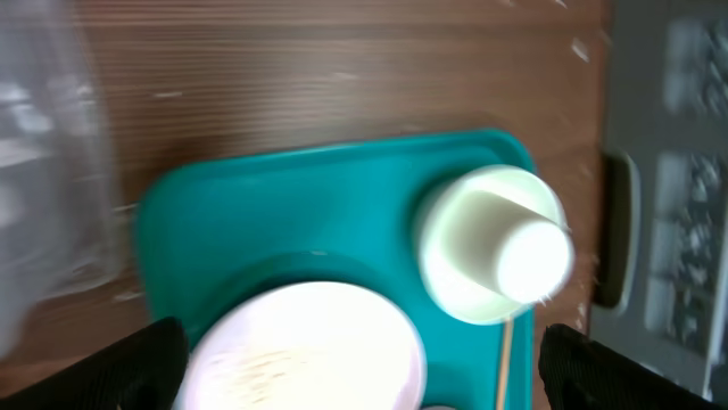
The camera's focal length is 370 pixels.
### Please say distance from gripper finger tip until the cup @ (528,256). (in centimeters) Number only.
17.2

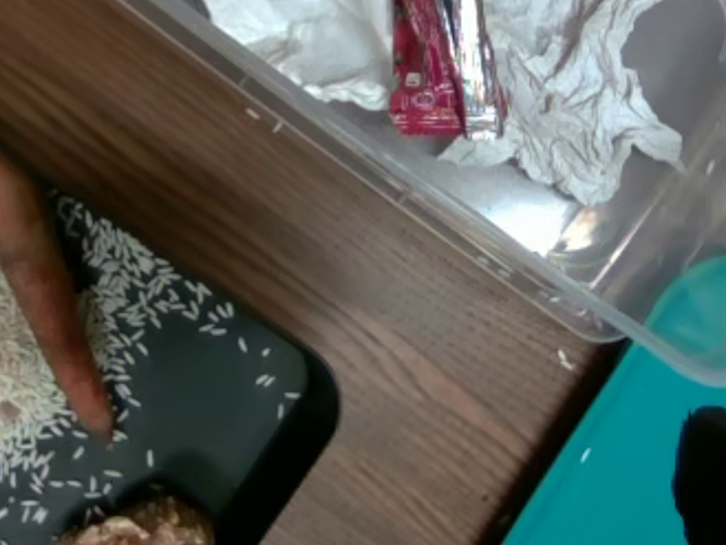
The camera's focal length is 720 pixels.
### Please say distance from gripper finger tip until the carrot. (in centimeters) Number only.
21.7

